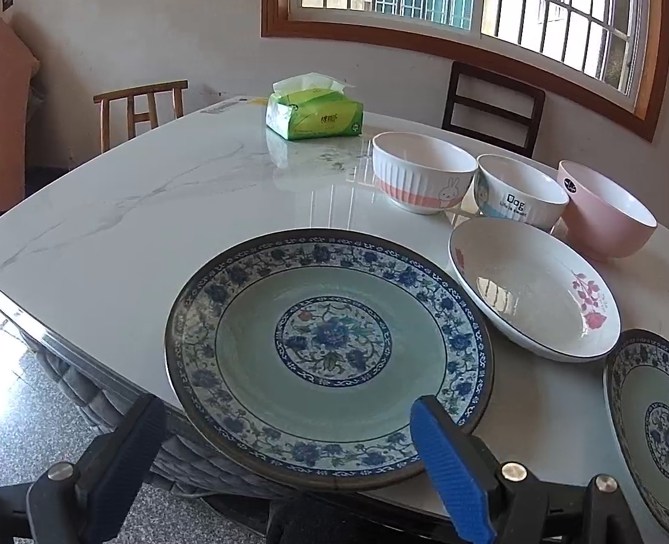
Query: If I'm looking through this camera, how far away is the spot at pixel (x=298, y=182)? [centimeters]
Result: The spot at pixel (x=298, y=182) sits about 39.1 cm away.
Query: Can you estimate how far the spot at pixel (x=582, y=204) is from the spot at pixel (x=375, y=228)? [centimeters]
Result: Approximately 23.3 cm.
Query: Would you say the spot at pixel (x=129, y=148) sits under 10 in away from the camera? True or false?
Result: false
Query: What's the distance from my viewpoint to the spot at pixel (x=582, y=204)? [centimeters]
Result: Estimated at 31.2 cm.
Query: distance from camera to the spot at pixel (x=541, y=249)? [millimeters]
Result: 310 mm or so.
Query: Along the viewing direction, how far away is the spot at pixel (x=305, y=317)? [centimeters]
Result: Somewhere near 22.5 cm.
